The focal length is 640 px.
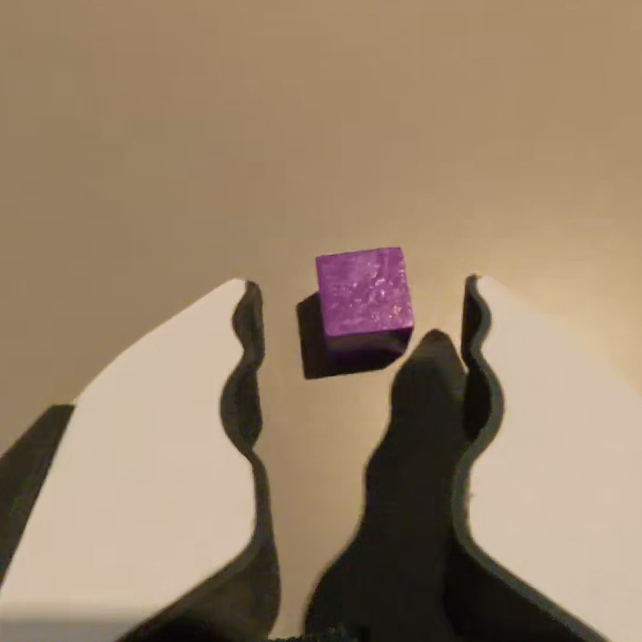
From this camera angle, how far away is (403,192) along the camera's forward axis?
17.4 cm

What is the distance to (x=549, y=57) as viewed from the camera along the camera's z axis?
0.612 feet

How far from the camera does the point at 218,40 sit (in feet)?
0.634

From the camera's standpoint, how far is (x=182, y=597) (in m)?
0.067

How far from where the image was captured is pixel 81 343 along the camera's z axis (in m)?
0.163
